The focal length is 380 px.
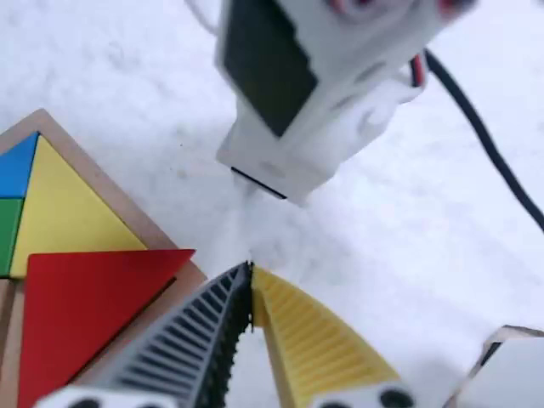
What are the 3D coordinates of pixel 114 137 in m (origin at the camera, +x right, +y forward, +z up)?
(-0.085, 0.207, 0.036)

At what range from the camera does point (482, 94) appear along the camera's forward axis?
0.802 feet

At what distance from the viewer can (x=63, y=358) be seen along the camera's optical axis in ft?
0.531

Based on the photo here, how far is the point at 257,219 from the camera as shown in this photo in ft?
0.660

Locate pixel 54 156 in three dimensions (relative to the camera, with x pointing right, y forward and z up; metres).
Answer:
(-0.107, 0.189, 0.024)

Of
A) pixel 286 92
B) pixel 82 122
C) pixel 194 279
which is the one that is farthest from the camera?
pixel 82 122

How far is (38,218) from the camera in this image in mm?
178

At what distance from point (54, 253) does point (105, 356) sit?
5.1 centimetres

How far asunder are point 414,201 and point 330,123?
12.9cm

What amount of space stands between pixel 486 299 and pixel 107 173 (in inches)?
8.16

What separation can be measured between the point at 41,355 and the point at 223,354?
111 mm

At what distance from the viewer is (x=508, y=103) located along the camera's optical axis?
0.802ft

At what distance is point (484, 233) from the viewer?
0.213 metres

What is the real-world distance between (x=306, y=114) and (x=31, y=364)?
158mm

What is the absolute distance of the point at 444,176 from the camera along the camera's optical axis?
8.74 inches

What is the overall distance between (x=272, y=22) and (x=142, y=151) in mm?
153

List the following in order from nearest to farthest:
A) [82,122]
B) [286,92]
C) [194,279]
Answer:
[286,92], [194,279], [82,122]

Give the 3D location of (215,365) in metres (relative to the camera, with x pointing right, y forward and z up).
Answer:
(-0.013, 0.088, -0.037)

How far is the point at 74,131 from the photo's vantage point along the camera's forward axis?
0.675 ft

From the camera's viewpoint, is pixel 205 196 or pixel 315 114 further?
pixel 205 196

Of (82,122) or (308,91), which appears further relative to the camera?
(82,122)

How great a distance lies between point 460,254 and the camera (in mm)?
207

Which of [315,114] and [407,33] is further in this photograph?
[315,114]
